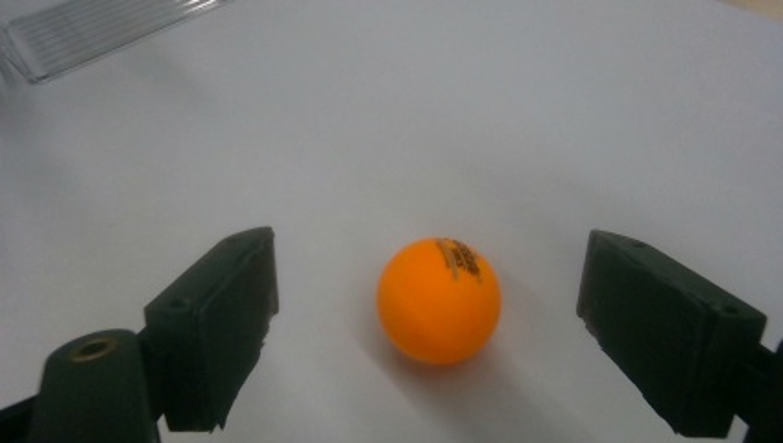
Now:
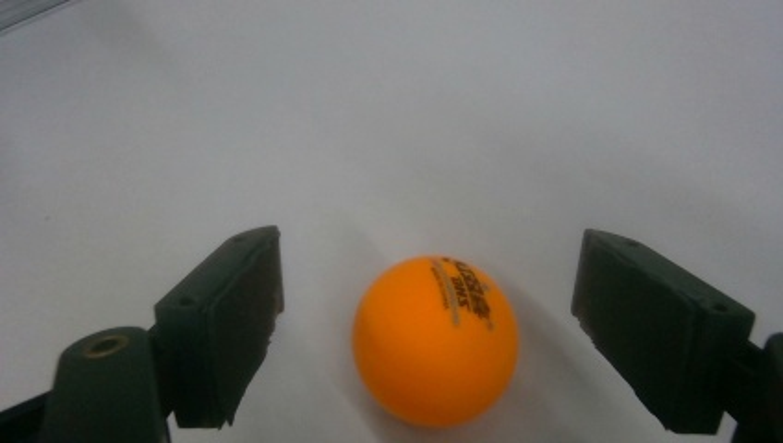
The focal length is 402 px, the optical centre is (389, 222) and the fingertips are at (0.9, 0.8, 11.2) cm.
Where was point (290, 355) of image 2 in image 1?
[312, 334]
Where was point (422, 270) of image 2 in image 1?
[429, 245]
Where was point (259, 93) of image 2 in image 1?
[282, 123]
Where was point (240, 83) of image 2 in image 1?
[266, 115]
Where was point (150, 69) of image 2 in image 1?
[188, 104]
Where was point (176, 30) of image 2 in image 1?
[210, 72]
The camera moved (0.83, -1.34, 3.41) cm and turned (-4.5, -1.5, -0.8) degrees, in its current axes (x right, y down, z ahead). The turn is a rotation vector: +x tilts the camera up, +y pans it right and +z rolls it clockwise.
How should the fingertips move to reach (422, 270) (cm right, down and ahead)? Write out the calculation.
Match in image 1: (429, 245)
Lens distortion: small
With the camera's turn undone = (429, 245) rotated by (4.5, 1.5, 0.8) degrees = (439, 214)
Disparity in y = 214 - 270 = -56 px
Pixels from centre = 214 - 222 = -8 px
Depth = (focal length · move down - pixels from centre · move ahead) / disparity = (402 · (-1.34) - (-8) · 3.41) / (-56) = (-538.68 - (-27.28)) / (-56) = -511.4 / (-56) = 9.1 cm
Right of the camera = (x - centre x) · depth / focal length = (422 - 389) · 9.1 / 402 = 0.7 cm
Down from the camera = (y - centre y) · depth / focal length = (270 - 222) · 9.1 / 402 = 1.1 cm
From the fingertips = (right, down, depth) - fingertips = (0.7, 1.1, 9.1) - (0.9, 0.8, 11.2) = (-0.2, 0.3, -2.1) cm
Between the fingers? yes
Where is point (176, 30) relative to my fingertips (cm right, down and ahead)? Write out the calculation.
Match in image 1: (210, 72)
Lens distortion: small
With the camera's turn undone = (210, 72) rotated by (4.5, 1.5, 0.8) degrees = (219, 34)
Disparity in x = 219 - 176 = 43 px
Pixels from centre = 219 - 389 = -170 px
Depth = (focal length · move right - pixels from centre · move ahead) / disparity = (402 · 0.83 - (-170) · 3.41) / 43 = (333.66 - (-579.7)) / 43 = 913.36 / 43 = 21.2 cm
Right of the camera ≈ -11.3 cm
Down from the camera ≈ -10.3 cm
From the fingertips = (right, down, depth) - fingertips = (-11.3, -10.3, 21.2) - (0.9, 0.8, 11.2) = (-12.2, -11.1, 10.0) cm
Between the fingers? no
